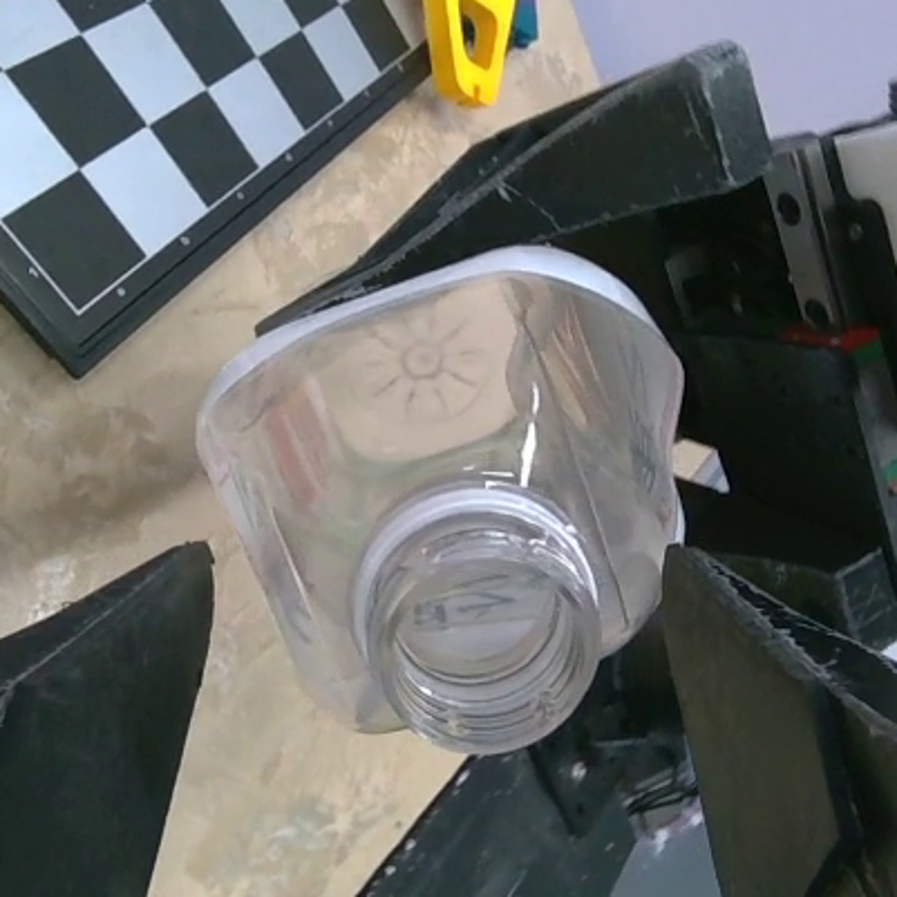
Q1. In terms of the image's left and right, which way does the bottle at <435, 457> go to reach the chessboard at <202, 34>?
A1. Left.

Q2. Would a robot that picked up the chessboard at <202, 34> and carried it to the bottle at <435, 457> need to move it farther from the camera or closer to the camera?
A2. Closer.

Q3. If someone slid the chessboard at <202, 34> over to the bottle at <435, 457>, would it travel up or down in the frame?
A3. Down.

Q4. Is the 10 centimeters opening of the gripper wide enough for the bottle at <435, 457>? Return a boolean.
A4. True

